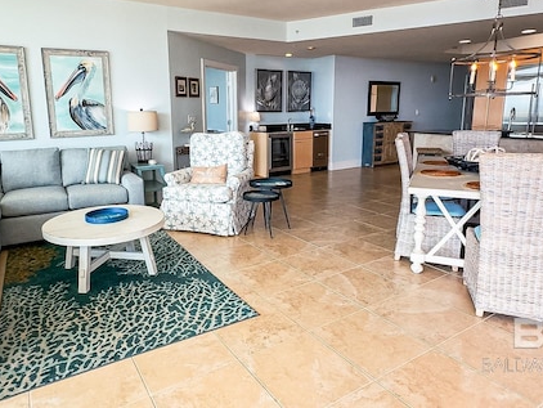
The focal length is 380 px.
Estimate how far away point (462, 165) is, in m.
3.51
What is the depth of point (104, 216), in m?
3.10
